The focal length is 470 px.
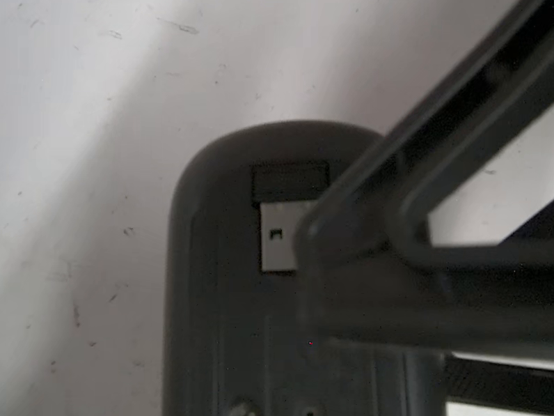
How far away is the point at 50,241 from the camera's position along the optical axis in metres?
0.174

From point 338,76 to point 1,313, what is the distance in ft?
0.538

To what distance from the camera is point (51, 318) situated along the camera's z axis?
0.166 m

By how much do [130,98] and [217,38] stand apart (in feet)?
0.157

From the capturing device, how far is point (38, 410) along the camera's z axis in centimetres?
15.6

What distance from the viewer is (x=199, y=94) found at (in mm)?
205

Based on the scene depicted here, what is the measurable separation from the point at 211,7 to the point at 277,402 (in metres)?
0.188

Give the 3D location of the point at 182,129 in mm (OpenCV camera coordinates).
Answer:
(-38, -30, 199)

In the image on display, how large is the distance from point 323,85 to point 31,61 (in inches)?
4.76

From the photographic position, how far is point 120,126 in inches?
7.61

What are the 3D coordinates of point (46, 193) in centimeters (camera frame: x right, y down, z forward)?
(-8.4, -0.5, 17.9)

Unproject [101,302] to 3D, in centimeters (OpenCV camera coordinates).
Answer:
(-6.2, 3.2, 17.1)

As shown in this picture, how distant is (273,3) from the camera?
230 mm

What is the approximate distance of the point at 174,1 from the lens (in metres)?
0.218

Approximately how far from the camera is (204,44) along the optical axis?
0.214 m

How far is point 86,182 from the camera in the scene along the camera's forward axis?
0.183 meters
